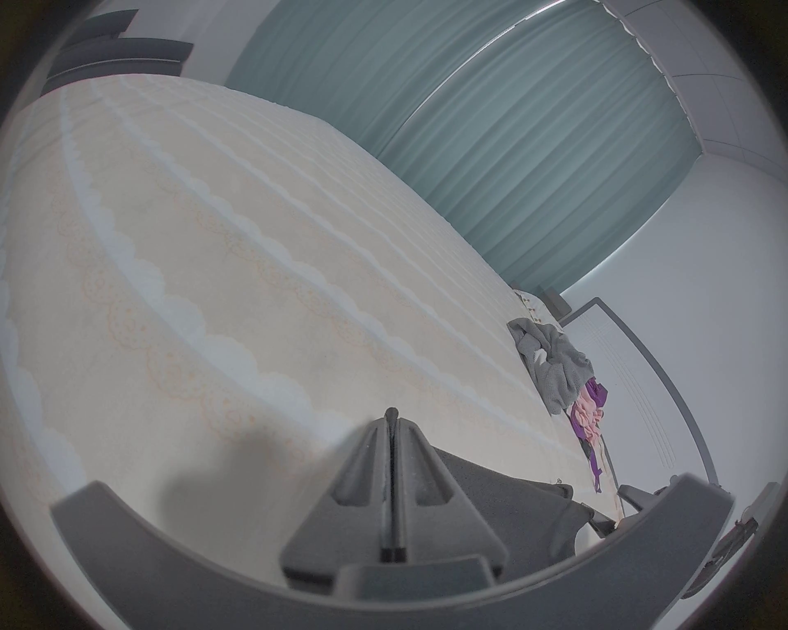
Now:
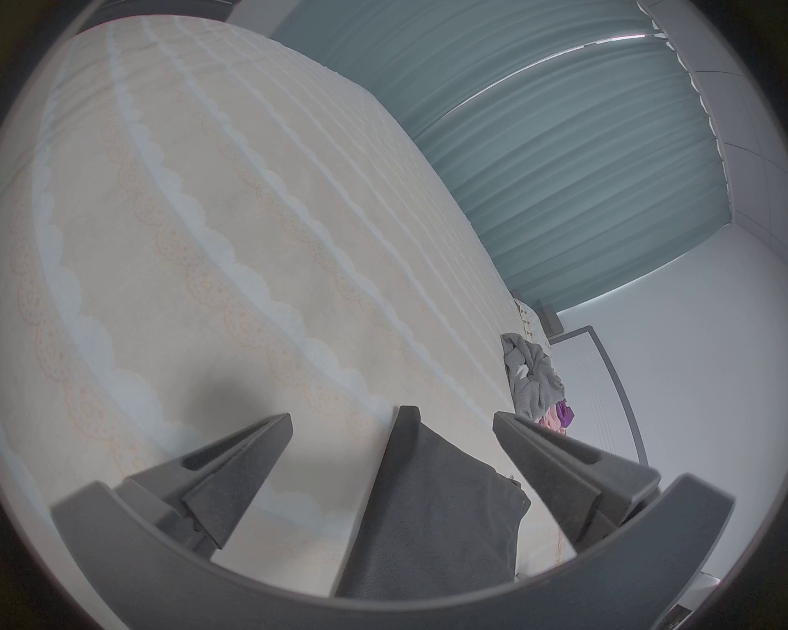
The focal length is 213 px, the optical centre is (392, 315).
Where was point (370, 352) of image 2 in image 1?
[312, 350]
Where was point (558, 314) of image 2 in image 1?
[562, 295]
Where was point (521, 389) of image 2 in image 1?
[544, 375]
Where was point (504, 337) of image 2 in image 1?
[511, 325]
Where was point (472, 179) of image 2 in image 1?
[442, 182]
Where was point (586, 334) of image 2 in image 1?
[595, 306]
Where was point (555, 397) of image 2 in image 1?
[584, 375]
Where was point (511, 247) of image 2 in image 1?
[497, 240]
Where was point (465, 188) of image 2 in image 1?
[438, 192]
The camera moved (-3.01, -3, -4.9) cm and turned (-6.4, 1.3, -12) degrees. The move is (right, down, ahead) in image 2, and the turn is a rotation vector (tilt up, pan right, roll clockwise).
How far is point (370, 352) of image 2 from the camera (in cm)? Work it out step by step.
In image 1: (312, 350)
Lens distortion: small
Without the rotation = (312, 350) rotated by (6.4, -1.3, 12) degrees = (304, 308)
Disparity in x = 304 − 370 = -66 px
Pixels from centre = 304 − 392 = -88 px
Depth = (focal length × move right − pixels from centre × move ahead) ÷ disparity = (213 × (-3.01) − (-88) × (-4.9)) ÷ (-66) = (-641.13 − 431.2) ÷ (-66) = -1072.33 ÷ (-66) = 16.2 cm
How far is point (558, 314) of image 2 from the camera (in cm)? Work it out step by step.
In image 1: (562, 295)
Lens distortion: too large to triangulate
Estimated depth ≈ 151.1 cm
